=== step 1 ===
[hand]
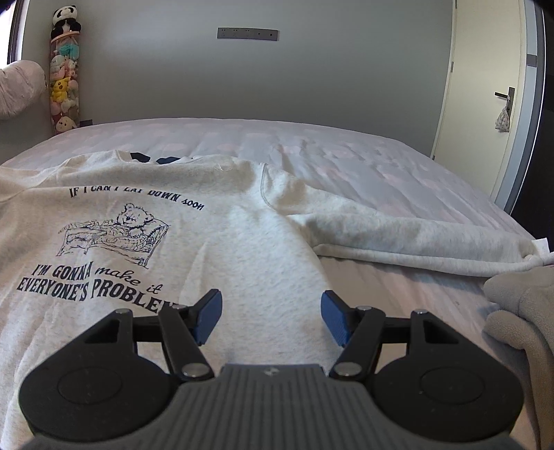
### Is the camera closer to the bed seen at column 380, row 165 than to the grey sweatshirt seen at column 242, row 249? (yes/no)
no

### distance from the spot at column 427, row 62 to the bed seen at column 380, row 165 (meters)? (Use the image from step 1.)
1.864 metres

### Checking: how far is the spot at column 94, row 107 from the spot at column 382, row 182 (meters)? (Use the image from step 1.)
2.110 metres

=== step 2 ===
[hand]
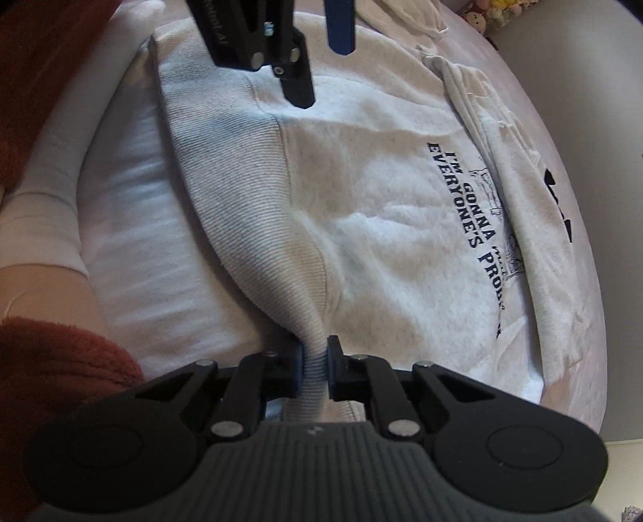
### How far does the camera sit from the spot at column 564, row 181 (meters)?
0.647 metres

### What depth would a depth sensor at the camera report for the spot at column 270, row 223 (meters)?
0.131 metres

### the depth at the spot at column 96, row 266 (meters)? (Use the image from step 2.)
0.125 metres

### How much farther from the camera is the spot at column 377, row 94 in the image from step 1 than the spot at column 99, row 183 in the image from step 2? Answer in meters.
1.570 metres

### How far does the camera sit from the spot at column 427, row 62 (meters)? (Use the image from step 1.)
1.538 metres

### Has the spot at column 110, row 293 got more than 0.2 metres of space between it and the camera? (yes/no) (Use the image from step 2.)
no

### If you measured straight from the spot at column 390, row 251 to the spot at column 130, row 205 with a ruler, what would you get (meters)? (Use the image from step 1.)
0.352 metres

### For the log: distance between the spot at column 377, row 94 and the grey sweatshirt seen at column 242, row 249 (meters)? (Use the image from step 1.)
1.995 metres

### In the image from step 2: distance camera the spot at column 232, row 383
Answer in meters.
0.076 metres

